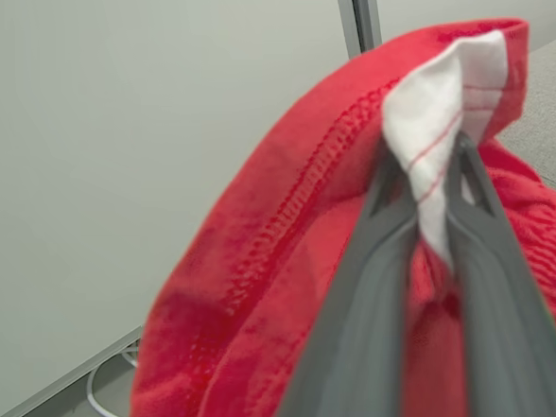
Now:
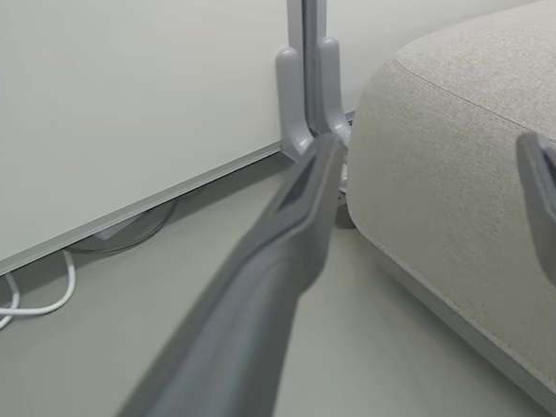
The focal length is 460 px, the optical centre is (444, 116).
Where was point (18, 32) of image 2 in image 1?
[153, 139]
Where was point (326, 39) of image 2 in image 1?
hidden
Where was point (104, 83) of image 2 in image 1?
[218, 163]
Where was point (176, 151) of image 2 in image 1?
hidden
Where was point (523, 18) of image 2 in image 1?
out of view
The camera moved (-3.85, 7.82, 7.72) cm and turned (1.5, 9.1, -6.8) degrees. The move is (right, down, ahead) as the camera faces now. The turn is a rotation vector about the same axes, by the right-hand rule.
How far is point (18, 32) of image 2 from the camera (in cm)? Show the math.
Match in image 1: (153, 139)
Lens distortion: too large to triangulate
Depth by eye: about 44.3 cm
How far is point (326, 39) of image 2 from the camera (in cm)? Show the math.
Match in image 1: hidden, so can't triangulate
Depth by eye: about 76.0 cm
